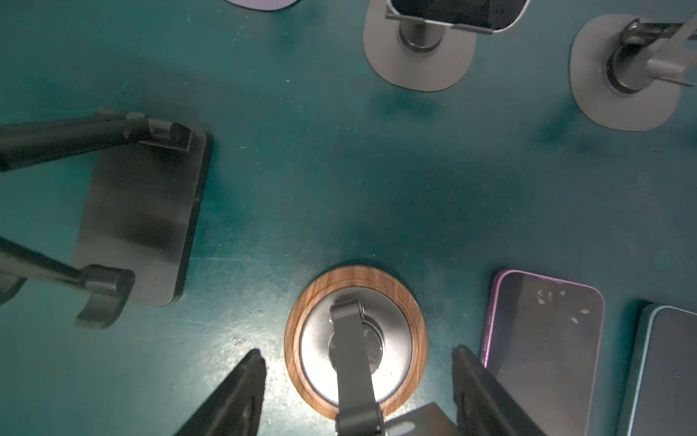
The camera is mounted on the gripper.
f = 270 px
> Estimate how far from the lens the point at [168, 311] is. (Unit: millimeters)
188 millimeters
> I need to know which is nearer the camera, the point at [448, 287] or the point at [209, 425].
the point at [209, 425]
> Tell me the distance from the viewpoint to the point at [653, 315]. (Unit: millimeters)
174 millimeters
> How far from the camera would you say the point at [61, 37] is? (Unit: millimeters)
199 millimeters
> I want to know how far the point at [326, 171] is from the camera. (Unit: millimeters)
190 millimeters
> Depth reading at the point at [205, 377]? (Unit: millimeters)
185 millimeters
